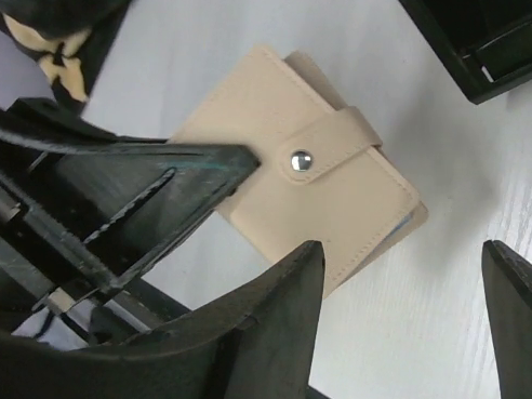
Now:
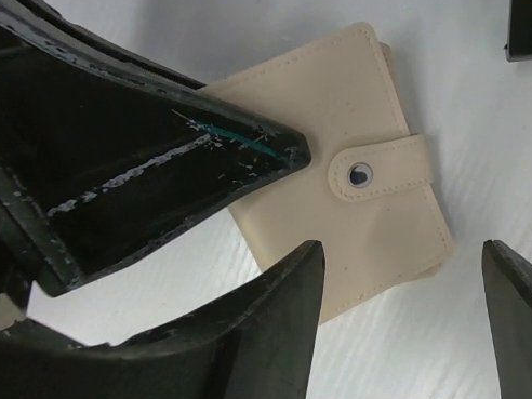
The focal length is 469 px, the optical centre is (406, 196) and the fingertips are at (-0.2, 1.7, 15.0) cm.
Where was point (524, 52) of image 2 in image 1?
[477, 95]
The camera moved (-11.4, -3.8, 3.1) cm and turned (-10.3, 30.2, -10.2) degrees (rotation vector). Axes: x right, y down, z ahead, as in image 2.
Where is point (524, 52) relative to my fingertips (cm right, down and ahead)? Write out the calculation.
Same point in image 1: (477, 95)
Lens distortion: small
Corrected for the turn = (477, 95) rotated by (10.3, -30.2, 10.2) degrees = (246, -15)
Disparity in x = 246 − 524 = -278 px
Pixels from centre = 246 − 406 = -160 px
Depth = (focal length × move right − pixels from centre × move ahead) ÷ disparity = (469 × (-11.4) − (-160) × 3.1) ÷ (-278) = (-5346.6 − (-496)) ÷ (-278) = -4850.6 ÷ (-278) = 17.4 cm
Right of the camera = (x − centre x) × depth ÷ focal length = (524 − 406) × 17.4 ÷ 469 = 4.4 cm
Down from the camera = (y − centre y) × depth ÷ focal length = (52 − 196) × 17.4 ÷ 469 = -5.3 cm
Offset = (right, down, depth) − fingertips = (4.4, -5.3, 17.4) − (-0.2, 1.7, 15.0) = (4.6, -7.0, 2.4) cm
Between the fingers? no
